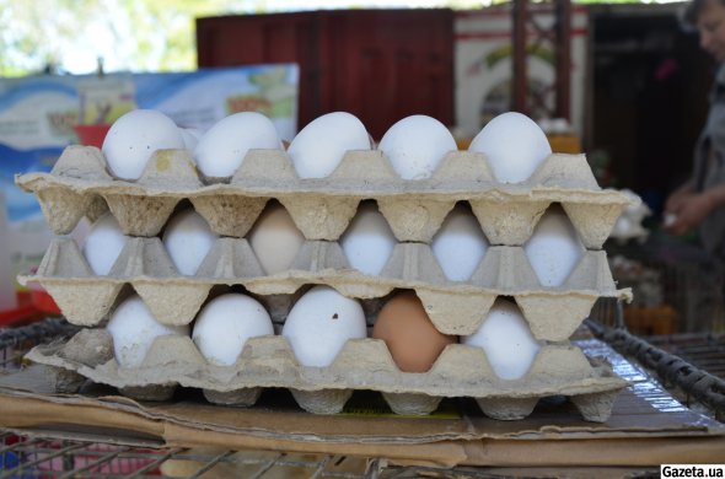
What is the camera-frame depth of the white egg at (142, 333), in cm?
74.9
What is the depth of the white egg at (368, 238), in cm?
74.7
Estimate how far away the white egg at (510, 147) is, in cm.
73.7
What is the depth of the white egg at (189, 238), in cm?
76.2
